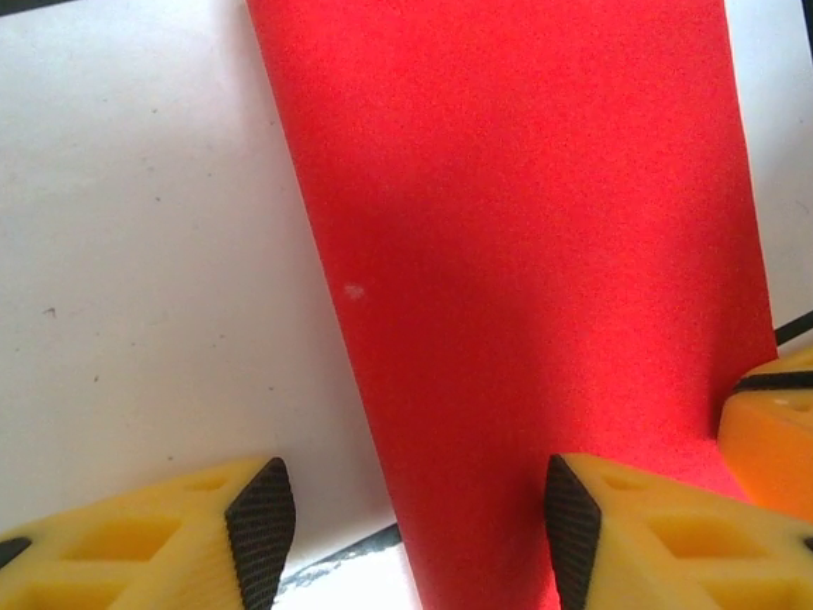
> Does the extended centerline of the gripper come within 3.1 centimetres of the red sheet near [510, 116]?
no
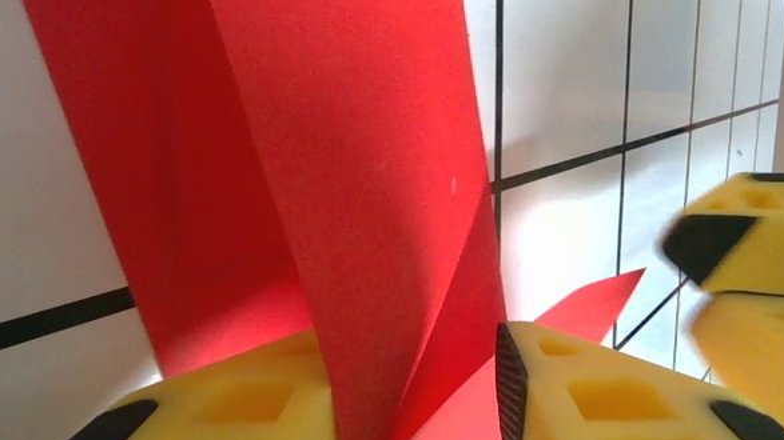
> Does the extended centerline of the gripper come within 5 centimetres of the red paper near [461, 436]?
no
